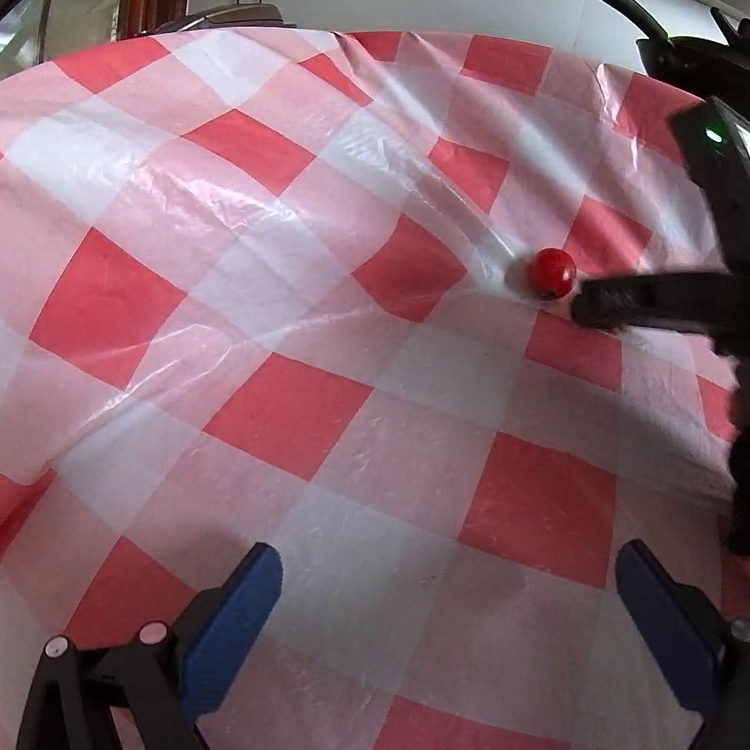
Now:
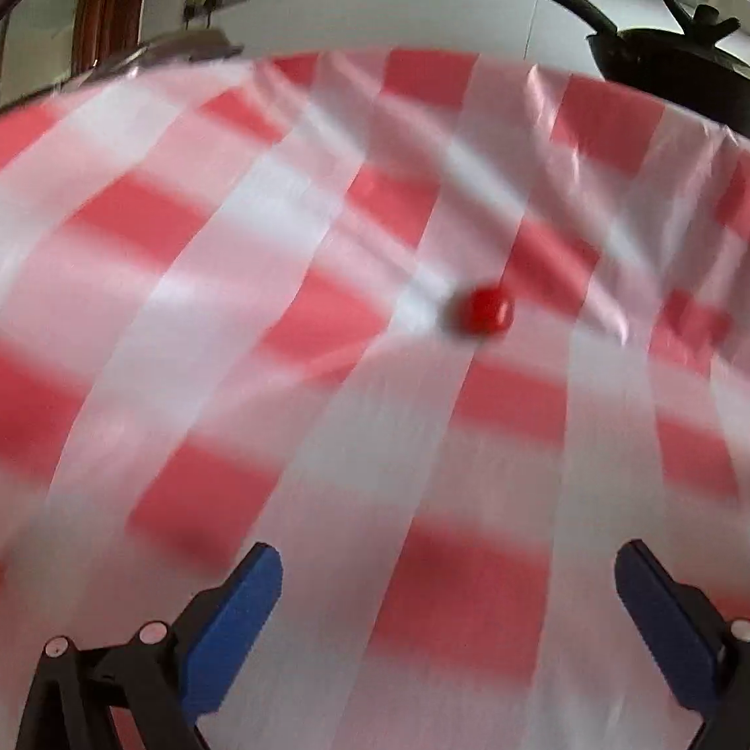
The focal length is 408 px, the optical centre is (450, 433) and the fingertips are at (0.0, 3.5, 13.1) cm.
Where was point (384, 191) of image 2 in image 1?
[461, 159]
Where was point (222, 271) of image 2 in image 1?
[321, 208]
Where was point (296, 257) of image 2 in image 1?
[388, 206]
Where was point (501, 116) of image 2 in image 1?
[569, 104]
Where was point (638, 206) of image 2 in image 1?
[687, 196]
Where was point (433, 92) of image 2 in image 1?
[508, 77]
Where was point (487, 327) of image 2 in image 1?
[551, 289]
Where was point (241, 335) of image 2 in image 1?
[333, 270]
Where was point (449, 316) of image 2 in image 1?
[517, 275]
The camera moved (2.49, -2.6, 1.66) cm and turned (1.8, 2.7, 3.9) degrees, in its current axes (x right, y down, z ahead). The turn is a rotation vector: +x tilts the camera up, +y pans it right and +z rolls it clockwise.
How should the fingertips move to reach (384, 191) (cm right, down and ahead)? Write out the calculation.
Same point in image 1: (461, 159)
Lens distortion: too large to triangulate
Estimated depth ≈ 22.5 cm
Right of the camera ≈ -4.2 cm
Down from the camera ≈ -15.4 cm
From the fingertips = (right, down, depth) - fingertips = (-4.2, -15.4, 22.5) - (0.0, 3.5, 13.1) = (-4.2, -18.9, 9.4) cm
Would closing now pinch that exact spot? no
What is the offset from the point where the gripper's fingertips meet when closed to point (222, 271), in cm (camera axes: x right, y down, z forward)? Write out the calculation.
Same point in image 1: (321, 208)
Lens distortion: too large to triangulate
Estimated depth ≈ 14.7 cm
Right of the camera ≈ -9.9 cm
Down from the camera ≈ -7.1 cm
From the fingertips = (right, down, depth) - fingertips = (-9.9, -7.1, 14.7) - (0.0, 3.5, 13.1) = (-9.9, -10.6, 1.6) cm
Would closing now pinch that exact spot? no
